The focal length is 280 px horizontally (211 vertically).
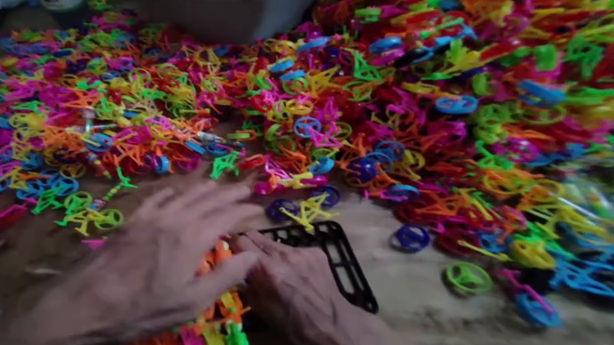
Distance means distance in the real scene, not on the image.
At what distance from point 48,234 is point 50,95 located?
0.817 feet

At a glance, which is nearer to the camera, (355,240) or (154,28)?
(355,240)

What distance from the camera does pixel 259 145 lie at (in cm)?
35.4

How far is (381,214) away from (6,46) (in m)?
0.73

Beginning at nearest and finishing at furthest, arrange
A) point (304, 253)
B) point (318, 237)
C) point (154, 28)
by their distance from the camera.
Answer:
point (304, 253) < point (318, 237) < point (154, 28)

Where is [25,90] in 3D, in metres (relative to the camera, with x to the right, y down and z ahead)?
(-0.397, -0.153, 0.289)

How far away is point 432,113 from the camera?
331 millimetres

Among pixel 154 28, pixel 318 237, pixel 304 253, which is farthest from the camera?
pixel 154 28

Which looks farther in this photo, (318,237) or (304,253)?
(318,237)

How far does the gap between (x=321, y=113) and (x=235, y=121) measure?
0.402 feet

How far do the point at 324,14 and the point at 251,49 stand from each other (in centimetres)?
12.6

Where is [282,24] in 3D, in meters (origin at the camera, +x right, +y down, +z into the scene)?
(-0.035, -0.320, 0.423)

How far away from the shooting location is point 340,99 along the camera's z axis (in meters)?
0.34

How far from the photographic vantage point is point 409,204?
0.36m

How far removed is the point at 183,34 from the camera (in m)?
0.42

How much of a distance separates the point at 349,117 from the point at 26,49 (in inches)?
23.05

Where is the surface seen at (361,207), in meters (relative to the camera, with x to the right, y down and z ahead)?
(0.056, 0.049, 0.359)

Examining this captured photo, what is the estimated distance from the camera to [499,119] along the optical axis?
1.114ft

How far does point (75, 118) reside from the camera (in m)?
0.27

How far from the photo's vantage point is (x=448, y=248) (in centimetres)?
34.5

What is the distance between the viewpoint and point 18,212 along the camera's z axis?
26.0 cm

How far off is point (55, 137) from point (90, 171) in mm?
70
